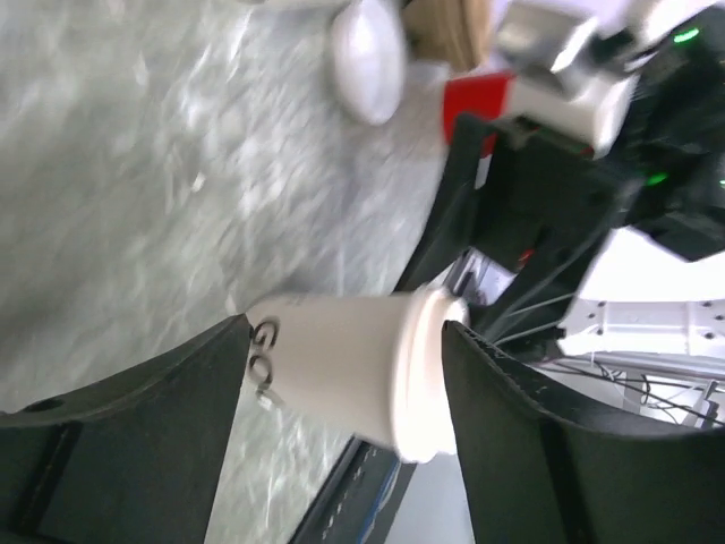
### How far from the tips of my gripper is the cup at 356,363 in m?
0.065 m

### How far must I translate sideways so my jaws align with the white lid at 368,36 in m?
0.008 m to the right

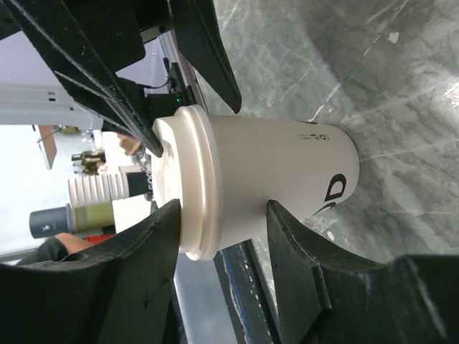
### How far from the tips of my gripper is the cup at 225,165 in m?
0.026 m

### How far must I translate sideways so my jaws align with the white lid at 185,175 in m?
0.017 m to the left

